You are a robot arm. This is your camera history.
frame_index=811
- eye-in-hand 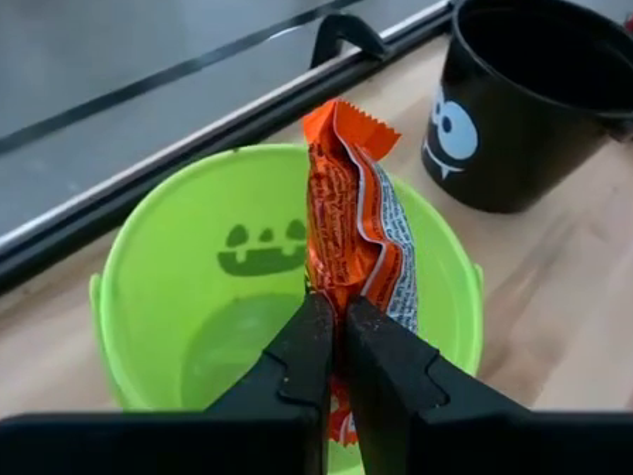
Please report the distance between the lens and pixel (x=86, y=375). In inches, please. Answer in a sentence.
The photo places pixel (x=86, y=375) at a depth of 10 inches.

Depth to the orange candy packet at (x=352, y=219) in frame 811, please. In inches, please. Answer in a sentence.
The orange candy packet at (x=352, y=219) in frame 811 sits 4 inches from the camera.

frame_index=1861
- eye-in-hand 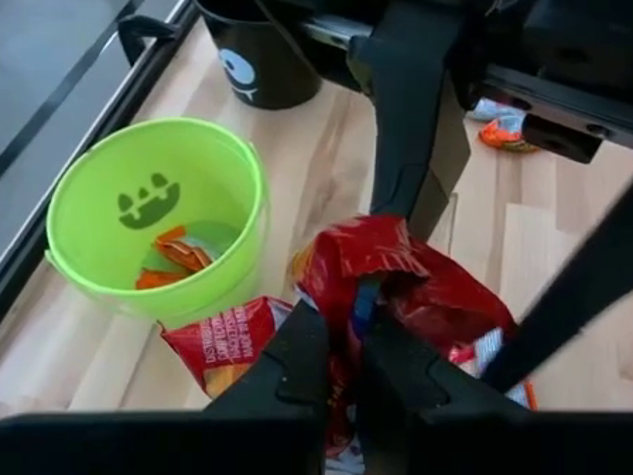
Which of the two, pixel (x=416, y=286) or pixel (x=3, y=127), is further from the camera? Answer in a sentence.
Looking at pixel (x=416, y=286) and pixel (x=3, y=127), the one further back is pixel (x=3, y=127).

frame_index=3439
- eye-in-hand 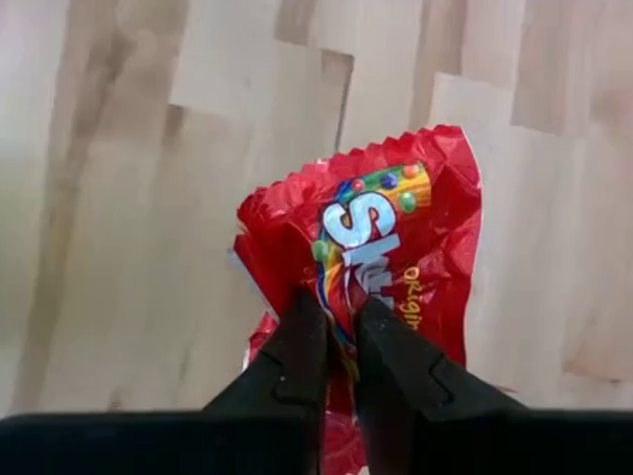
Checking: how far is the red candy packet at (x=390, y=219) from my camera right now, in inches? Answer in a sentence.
The camera depth at the red candy packet at (x=390, y=219) is 4 inches.

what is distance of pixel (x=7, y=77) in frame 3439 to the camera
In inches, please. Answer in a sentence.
Pixel (x=7, y=77) in frame 3439 appears at a camera distance of 8 inches.

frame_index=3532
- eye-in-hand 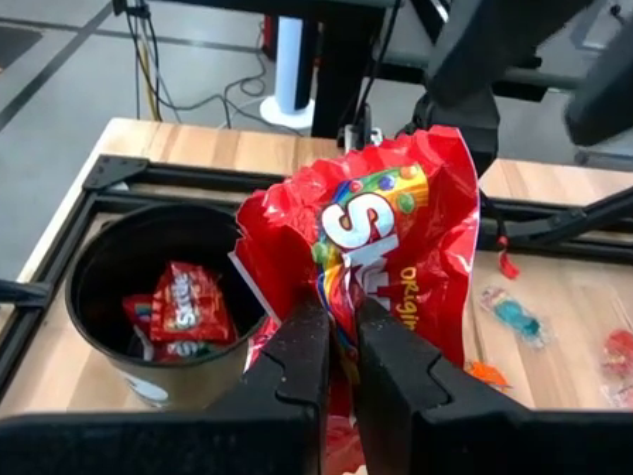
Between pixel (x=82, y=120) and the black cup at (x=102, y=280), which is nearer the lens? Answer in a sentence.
Between pixel (x=82, y=120) and the black cup at (x=102, y=280), the nearer to the camera turns out to be the black cup at (x=102, y=280).

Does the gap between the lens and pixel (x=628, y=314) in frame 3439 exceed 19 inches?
No

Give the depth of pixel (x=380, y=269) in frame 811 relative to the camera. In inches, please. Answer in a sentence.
Measured from the camera, pixel (x=380, y=269) in frame 811 is 4 inches away.

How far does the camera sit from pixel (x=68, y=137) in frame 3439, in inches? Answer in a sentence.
The distance from the camera to pixel (x=68, y=137) in frame 3439 is 9 inches.

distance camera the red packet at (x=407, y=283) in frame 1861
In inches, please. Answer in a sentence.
The distance between the camera and the red packet at (x=407, y=283) in frame 1861 comes out to 4 inches.

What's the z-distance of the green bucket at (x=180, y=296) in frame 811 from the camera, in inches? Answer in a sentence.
Looking through the camera, the green bucket at (x=180, y=296) in frame 811 is about 9 inches away.

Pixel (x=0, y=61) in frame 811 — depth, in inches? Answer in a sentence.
The distance from the camera to pixel (x=0, y=61) in frame 811 is 64 inches.

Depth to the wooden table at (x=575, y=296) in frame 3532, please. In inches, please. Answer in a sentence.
The depth of the wooden table at (x=575, y=296) in frame 3532 is 20 inches.

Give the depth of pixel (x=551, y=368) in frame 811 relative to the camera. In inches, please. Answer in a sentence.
Along the camera's viewing axis, pixel (x=551, y=368) in frame 811 is 12 inches out.

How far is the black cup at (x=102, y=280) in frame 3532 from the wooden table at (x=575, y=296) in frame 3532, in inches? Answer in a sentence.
The vector from the black cup at (x=102, y=280) in frame 3532 to the wooden table at (x=575, y=296) in frame 3532 has a length of 19 inches.

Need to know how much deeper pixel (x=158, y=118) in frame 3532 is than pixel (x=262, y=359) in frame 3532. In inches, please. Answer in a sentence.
From the camera, pixel (x=158, y=118) in frame 3532 is more distant than pixel (x=262, y=359) in frame 3532 by 36 inches.

